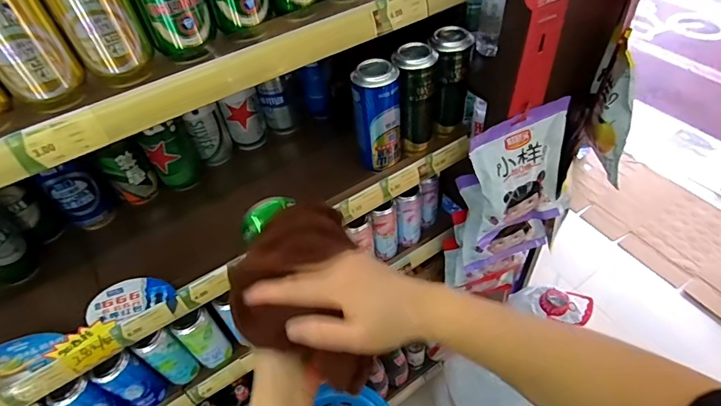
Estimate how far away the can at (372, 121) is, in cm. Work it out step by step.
Edges: (374, 58), (378, 171)
True size ~ 16.5 cm
Apparent size = sqrt((378 - 374)**2 + (171 - 58)**2) = 113 px
Focal length ~ 420 px
Depth = focal length * true size / apparent size = 420 * 16.5 / 113 = 61.3 cm
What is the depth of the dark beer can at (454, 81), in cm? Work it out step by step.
Edges: (451, 25), (451, 133)
True size ~ 16.8 cm
Apparent size = 133 - 25 = 108 px
Depth = focal length * true size / apparent size = 420 * 16.8 / 108 = 65.3 cm
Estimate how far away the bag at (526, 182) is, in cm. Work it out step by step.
Edges: (570, 97), (481, 248)
True size ~ 29.6 cm
Apparent size = sqrt((570 - 481)**2 + (248 - 97)**2) = 175 px
Depth = focal length * true size / apparent size = 420 * 29.6 / 175 = 71.0 cm
